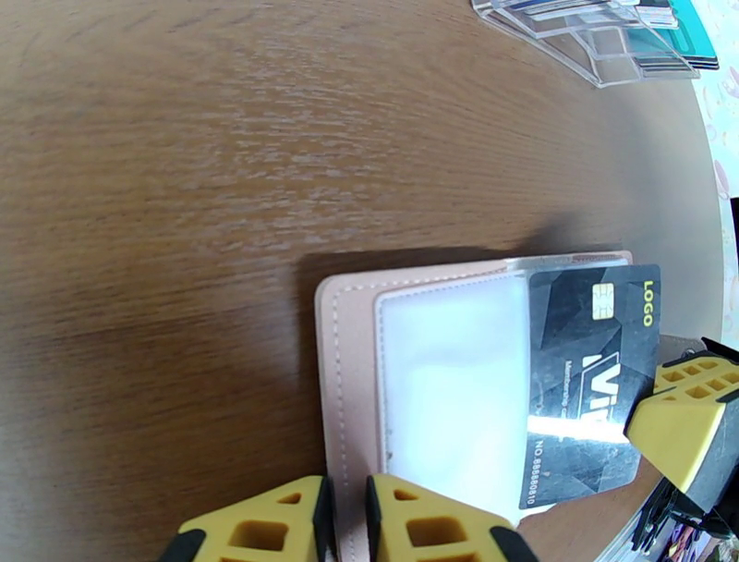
distance from camera to the card holder located at <347, 371>:
8.6 cm
the black credit card located at <583, 371> depth:
10.6 cm
pixel <496, 154>-pixel <278, 73> closer to camera:
pixel <278, 73>
dist pixel <415, 153> to the card holder located at <347, 371>:
5.6 cm
range the black credit card located at <583, 371> to pixel <496, 154>:
7.3 cm
pixel <415, 153> observed depth:
9.5 cm
pixel <342, 344> depth from viewpoint:
8.5 cm
pixel <485, 343> depth from viewpoint:
10.3 cm
